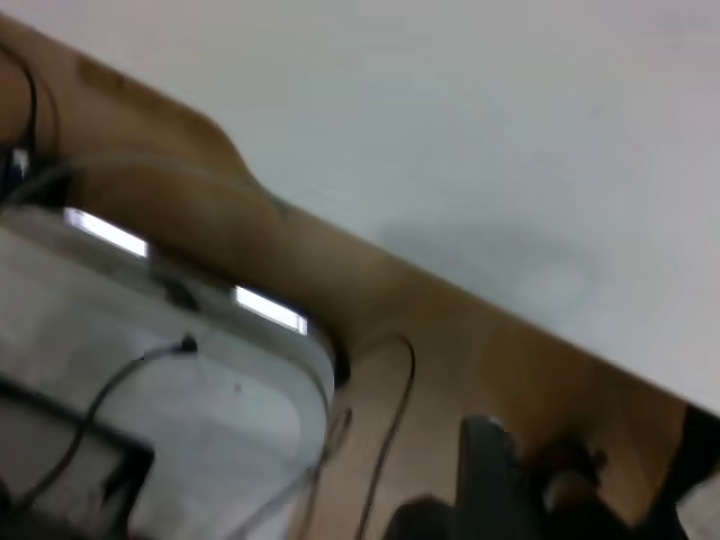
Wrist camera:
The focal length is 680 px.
<question>does pixel column 523, row 35 exceed 90 centimeters in distance from the camera
Write 1 for yes and 0 for no.</question>
<answer>0</answer>
<question>Say the depth of pixel column 656, row 145.</question>
<answer>42.4 centimeters or so.</answer>
<question>What distance separates pixel column 262, row 387 from the camera?</question>
<answer>45.6 centimeters.</answer>
<question>How far would I have to move to get from pixel column 223, row 410 to pixel column 692, row 43 in a straight line?</question>
<answer>That's roughly 37.4 centimeters.</answer>
<question>How far would I have to move to get from pixel column 656, row 145 to pixel column 262, row 387 in a straight line?</question>
<answer>29.2 centimeters or so.</answer>
<question>Quick one: depth of pixel column 467, row 203?</question>
<answer>Around 43.1 centimeters.</answer>
